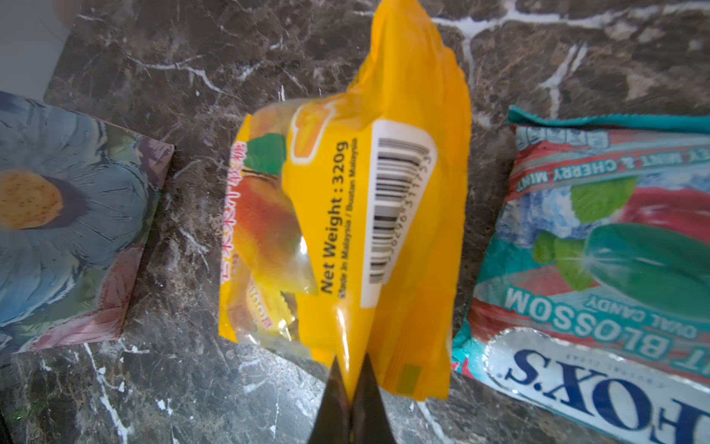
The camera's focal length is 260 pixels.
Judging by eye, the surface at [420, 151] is 3.1 inches from the camera.
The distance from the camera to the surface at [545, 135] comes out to 5.1 inches.
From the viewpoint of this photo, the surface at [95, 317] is 9.3 inches away.
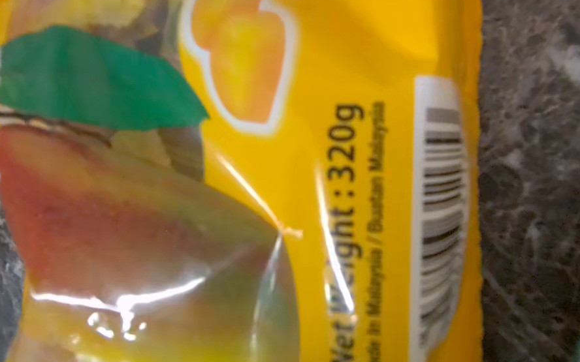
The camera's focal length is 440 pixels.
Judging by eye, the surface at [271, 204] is 3.0 inches from the camera.
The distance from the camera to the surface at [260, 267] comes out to 3.1 inches.
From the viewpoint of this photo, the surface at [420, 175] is 2.6 inches away.
